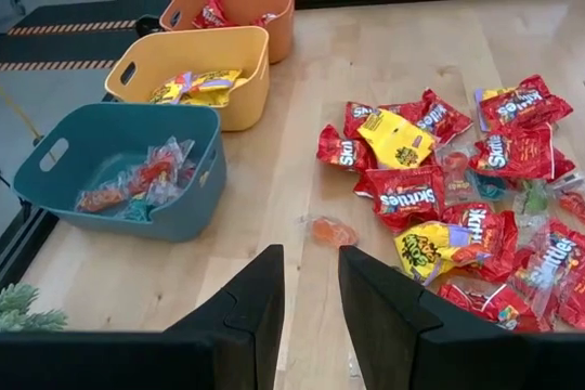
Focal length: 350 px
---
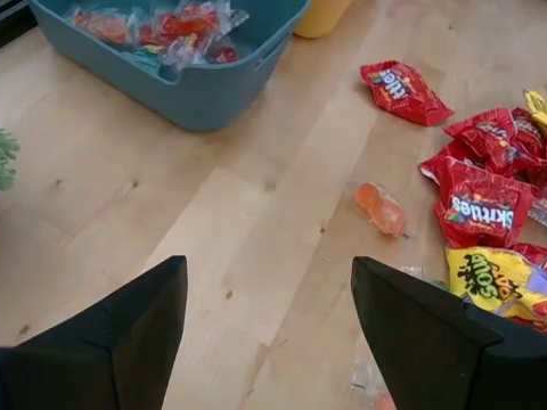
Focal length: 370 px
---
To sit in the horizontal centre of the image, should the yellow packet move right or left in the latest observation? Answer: Left
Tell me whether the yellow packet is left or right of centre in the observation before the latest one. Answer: Right
